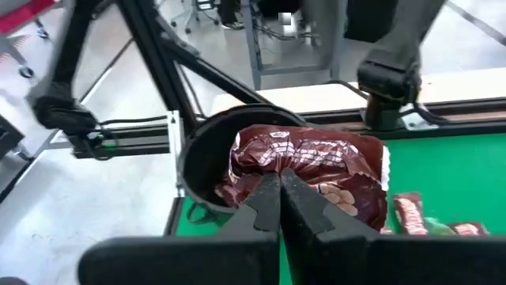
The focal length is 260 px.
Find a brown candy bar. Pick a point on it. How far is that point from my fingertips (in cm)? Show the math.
Where the fingertips would meet: at (276, 185), depth ≈ 10.9 cm
Brown candy bar: at (406, 200), depth ≈ 35.6 cm
Ahead = object depth - fingertip depth = 35.6 - 10.9 = 24.7 cm
Right of the fingertips ≈ 20.5 cm
Down from the fingertips ≈ 6.4 cm
Distance = √(ahead² + right² + down²) = √(24.7² + 20.5² + 6.4²) = 32.7 cm
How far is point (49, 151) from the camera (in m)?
1.930
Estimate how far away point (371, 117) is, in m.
0.460
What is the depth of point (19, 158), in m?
1.880
